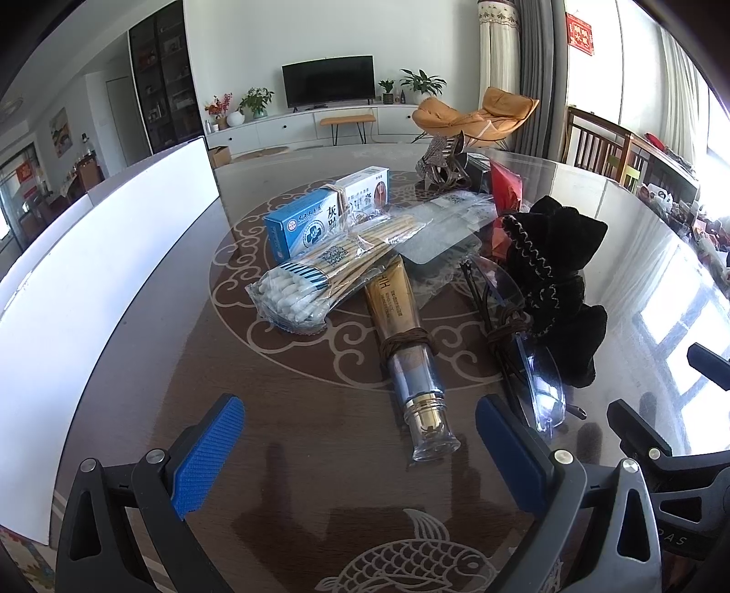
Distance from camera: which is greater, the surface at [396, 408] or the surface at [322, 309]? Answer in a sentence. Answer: Of the two, the surface at [396, 408] and the surface at [322, 309], the farther is the surface at [322, 309].
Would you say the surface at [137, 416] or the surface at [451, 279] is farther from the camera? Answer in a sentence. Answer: Between the surface at [137, 416] and the surface at [451, 279], the greater distance from the camera belongs to the surface at [451, 279].
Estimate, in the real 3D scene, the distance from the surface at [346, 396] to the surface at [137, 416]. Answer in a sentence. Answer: distance from the surface at [346, 396] to the surface at [137, 416] is roughly 14.1 cm
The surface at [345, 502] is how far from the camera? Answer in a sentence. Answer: Relative to the camera, the surface at [345, 502] sits at a depth of 10.6 cm.
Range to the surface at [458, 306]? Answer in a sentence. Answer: The distance from the camera to the surface at [458, 306] is 18.2 cm.
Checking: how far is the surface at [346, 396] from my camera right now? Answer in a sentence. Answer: In this image, the depth of the surface at [346, 396] is roughly 14.5 cm.
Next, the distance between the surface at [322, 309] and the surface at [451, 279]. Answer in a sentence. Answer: Measured in 3D, the distance from the surface at [322, 309] to the surface at [451, 279] is 10.0 cm.
